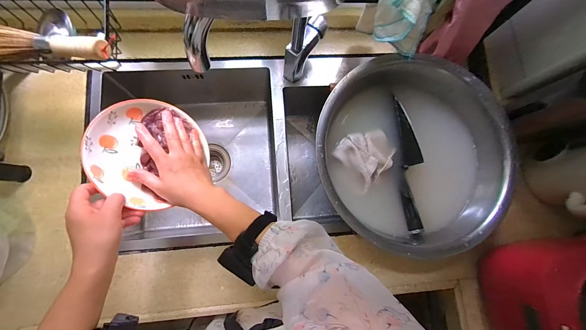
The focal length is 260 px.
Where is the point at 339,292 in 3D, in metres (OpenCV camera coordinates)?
(0.053, 0.145, 0.291)

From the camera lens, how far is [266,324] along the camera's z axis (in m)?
0.39

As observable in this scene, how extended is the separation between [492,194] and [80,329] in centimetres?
65.8

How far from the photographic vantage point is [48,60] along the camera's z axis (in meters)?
0.39

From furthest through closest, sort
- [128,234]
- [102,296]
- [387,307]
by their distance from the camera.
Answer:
1. [128,234]
2. [102,296]
3. [387,307]

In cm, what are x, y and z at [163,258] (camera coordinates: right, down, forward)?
(-25.2, 18.2, 49.9)

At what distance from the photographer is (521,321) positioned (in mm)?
442

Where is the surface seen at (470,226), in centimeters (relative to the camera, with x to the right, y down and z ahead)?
(32.0, 11.1, 46.2)

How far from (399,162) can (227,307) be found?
0.44m

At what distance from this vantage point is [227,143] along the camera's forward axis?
74.0 centimetres

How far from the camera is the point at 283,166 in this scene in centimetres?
54.9

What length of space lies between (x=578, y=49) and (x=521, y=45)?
135 mm

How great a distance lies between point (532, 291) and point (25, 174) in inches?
36.22

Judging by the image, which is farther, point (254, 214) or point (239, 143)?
point (239, 143)

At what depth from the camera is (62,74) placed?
21.02 inches

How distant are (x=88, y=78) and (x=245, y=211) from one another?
46.7 cm

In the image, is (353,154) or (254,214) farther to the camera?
(353,154)

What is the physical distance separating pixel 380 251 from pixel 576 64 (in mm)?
457

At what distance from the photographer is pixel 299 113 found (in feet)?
2.47

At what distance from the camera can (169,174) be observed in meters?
0.40

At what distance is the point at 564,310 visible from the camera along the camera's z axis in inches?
14.07

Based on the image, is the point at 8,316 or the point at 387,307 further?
the point at 8,316

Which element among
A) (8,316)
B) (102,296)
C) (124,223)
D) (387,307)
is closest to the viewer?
(387,307)
